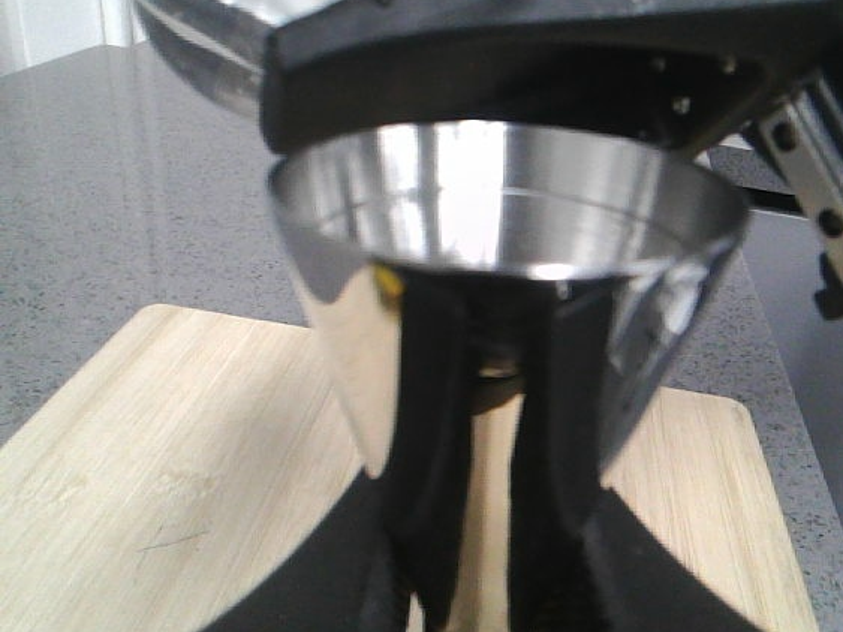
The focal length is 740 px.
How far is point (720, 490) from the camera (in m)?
0.282
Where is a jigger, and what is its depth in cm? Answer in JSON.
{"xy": [503, 279], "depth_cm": 5.5}
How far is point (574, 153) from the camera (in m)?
0.107
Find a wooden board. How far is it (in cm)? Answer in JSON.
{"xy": [177, 468], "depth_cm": 26.2}
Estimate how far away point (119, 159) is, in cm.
53.4
